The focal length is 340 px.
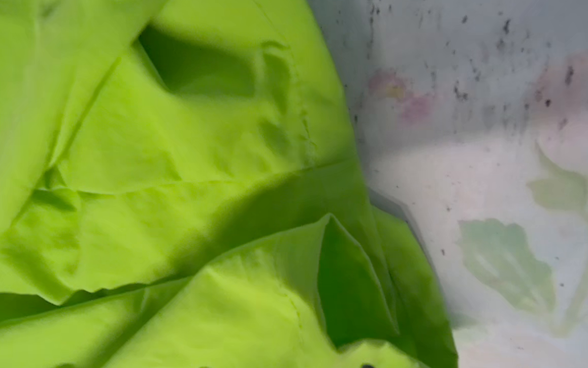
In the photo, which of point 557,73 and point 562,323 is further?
point 562,323

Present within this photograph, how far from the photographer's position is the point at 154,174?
0.158 metres

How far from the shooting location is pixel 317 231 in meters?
0.137

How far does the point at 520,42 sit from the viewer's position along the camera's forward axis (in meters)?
0.129

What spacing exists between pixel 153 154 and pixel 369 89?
0.099 m

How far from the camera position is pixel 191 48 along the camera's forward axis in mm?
142

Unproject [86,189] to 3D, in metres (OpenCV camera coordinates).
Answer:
(-0.104, 0.003, 0.167)

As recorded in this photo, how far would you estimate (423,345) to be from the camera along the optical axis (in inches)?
6.42

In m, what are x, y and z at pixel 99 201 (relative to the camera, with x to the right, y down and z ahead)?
(-0.103, 0.009, 0.176)

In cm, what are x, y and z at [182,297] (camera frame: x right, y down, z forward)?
(-5.2, 4.9, 15.6)

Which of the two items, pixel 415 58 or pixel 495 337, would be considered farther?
pixel 495 337

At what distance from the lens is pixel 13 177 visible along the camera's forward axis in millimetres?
159

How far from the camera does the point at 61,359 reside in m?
0.217

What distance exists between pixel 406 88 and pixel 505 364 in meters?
0.132

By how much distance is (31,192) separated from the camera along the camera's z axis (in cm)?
17.0

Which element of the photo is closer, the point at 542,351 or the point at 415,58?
the point at 415,58

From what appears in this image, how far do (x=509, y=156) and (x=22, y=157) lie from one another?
21.1cm

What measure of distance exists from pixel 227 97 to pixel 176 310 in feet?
0.308

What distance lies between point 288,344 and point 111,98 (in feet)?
0.412

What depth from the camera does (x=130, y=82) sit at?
14.0 centimetres

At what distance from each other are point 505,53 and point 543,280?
91 mm
